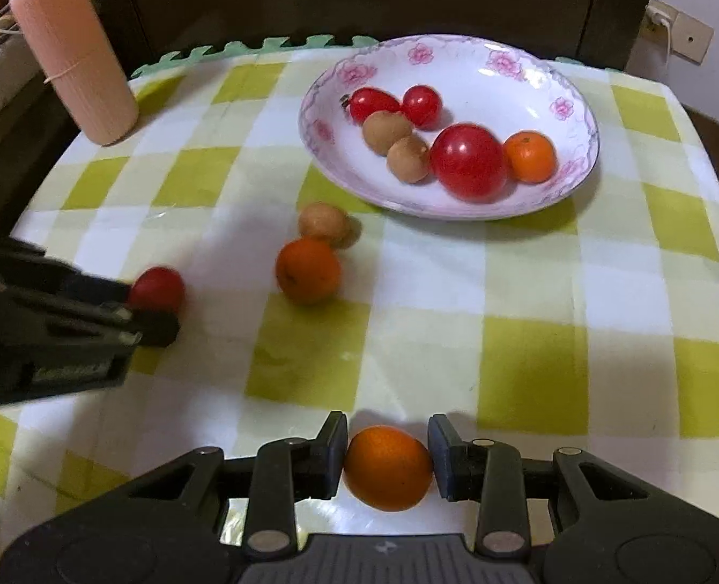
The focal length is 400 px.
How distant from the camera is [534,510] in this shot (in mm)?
135

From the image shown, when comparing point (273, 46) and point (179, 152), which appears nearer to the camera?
point (179, 152)

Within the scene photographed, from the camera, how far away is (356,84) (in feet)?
0.86

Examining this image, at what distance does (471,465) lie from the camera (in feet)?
0.31

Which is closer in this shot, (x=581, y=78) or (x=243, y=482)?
(x=243, y=482)

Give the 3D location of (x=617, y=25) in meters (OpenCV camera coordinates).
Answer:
(0.215, -0.241, 0.235)

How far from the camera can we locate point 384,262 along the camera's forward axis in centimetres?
21.5

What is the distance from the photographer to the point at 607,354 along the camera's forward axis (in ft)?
0.58

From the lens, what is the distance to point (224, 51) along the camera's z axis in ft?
1.15

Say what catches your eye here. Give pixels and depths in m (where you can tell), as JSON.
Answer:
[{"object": "upright pink ribbed cylinder", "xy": [75, 54]}, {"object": "loose brown round fruit", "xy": [323, 224], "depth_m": 0.208}, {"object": "round orange mandarin", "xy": [387, 467], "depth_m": 0.121}, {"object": "loose orange fruit", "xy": [308, 270], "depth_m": 0.191}]

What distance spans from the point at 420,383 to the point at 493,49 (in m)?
0.25

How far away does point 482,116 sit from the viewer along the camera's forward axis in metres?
0.25

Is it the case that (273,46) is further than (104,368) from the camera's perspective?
Yes

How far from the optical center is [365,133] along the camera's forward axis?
23.1 centimetres

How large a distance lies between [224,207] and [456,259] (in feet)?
0.49

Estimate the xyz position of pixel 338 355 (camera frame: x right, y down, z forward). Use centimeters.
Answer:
(-1.1, 3.1, 19.5)

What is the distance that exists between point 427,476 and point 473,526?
0.184 ft

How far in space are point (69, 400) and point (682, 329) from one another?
0.37 meters
